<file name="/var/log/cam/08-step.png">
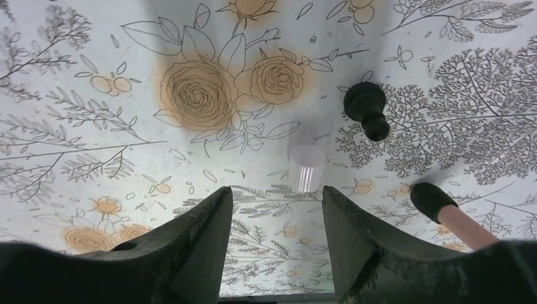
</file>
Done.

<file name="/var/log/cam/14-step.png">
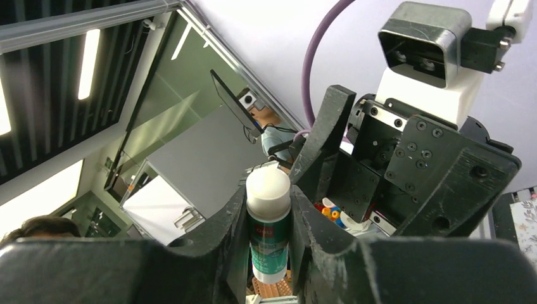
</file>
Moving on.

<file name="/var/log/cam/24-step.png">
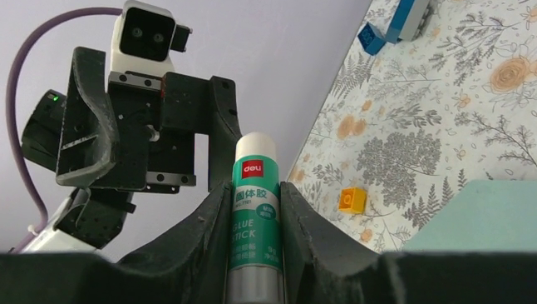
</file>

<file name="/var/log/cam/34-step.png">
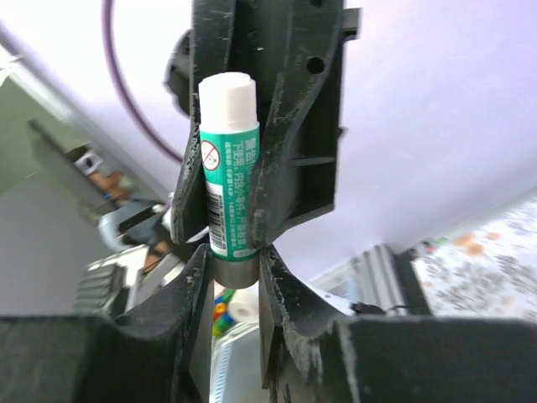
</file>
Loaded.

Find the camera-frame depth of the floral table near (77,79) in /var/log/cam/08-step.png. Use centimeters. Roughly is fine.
15 centimeters or so.

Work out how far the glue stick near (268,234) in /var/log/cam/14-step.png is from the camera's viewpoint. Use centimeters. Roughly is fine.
Roughly 12 centimeters.

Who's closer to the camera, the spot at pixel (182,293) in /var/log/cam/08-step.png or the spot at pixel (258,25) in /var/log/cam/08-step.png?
The spot at pixel (182,293) in /var/log/cam/08-step.png sits closer.

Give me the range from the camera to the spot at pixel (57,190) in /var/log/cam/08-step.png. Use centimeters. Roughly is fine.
The camera is 20 centimeters from the spot at pixel (57,190) in /var/log/cam/08-step.png.

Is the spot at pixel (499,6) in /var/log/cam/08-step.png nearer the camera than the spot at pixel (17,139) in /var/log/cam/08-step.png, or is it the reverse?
Should be the spot at pixel (499,6) in /var/log/cam/08-step.png.

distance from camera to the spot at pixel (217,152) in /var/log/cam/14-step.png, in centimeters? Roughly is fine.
It's 253 centimeters away.

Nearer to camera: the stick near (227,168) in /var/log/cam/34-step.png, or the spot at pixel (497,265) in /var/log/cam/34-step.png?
The stick near (227,168) in /var/log/cam/34-step.png.

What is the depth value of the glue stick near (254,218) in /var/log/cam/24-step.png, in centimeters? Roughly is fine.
Its depth is about 13 centimeters.

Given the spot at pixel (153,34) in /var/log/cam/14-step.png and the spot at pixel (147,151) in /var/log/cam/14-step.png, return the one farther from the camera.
The spot at pixel (147,151) in /var/log/cam/14-step.png is the farther one.

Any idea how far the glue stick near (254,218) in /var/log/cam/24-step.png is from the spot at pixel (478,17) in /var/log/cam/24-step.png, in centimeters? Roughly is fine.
Around 46 centimeters, point to point.

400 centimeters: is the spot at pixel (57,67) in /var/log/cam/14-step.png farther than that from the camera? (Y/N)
N

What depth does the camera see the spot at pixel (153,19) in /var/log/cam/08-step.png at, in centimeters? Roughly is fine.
Around 13 centimeters.

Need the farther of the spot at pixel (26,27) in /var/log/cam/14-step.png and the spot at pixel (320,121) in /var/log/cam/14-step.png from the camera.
The spot at pixel (26,27) in /var/log/cam/14-step.png is the farther one.

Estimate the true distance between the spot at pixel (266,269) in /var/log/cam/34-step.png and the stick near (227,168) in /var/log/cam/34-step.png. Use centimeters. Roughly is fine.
Approximately 3 centimeters.

